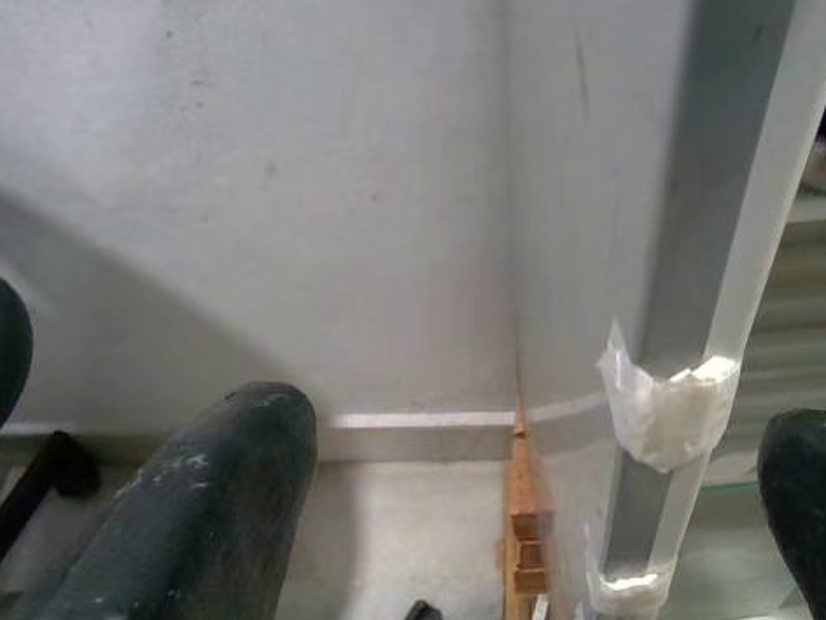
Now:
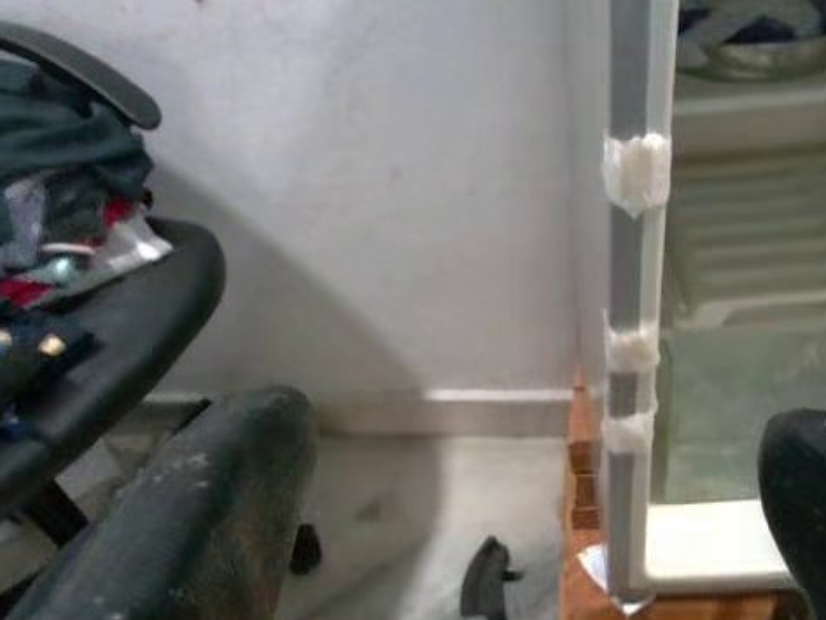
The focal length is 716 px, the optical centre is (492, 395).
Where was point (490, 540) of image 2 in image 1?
[420, 604]
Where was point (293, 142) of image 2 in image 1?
[119, 129]
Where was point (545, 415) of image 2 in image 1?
[478, 440]
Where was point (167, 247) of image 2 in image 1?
out of view
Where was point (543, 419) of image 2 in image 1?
[476, 444]
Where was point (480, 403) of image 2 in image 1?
[400, 430]
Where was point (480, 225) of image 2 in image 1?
[389, 235]
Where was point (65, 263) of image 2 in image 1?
out of view
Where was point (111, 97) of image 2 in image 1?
out of view
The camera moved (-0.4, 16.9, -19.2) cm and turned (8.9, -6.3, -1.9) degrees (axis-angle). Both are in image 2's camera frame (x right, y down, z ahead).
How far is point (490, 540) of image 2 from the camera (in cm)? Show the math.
Same point in image 1: (420, 604)
Lens distortion: small
With the camera's turn undone = (420, 604) rotated by (-8.9, 6.3, 1.9) degrees = (488, 729)
Disparity in y = 729 - 540 = 189 px
Pixels from centre = 729 - 395 = 334 px
Depth = (focal length · move down - pixels from centre · move ahead) / disparity = (716 · 16.9 - 334 · (-19.2)) / 189 = (12100.4 - (-6412.8)) / 189 = 18513.2 / 189 = 98.0 cm
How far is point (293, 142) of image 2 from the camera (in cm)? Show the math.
Same point in image 1: (119, 129)
Lens distortion: small
With the camera's turn undone = (119, 129) rotated by (-8.9, 6.3, 1.9) degrees = (234, 249)
Disparity in y = 249 - 142 = 107 px
Pixels from centre = 249 - 395 = -146 px
Depth = (focal length · move down - pixels from centre · move ahead) / disparity = (716 · 16.9 - (-146) · (-19.2)) / 107 = (12100.4 - 2803.2) / 107 = 9297.2 / 107 = 86.9 cm
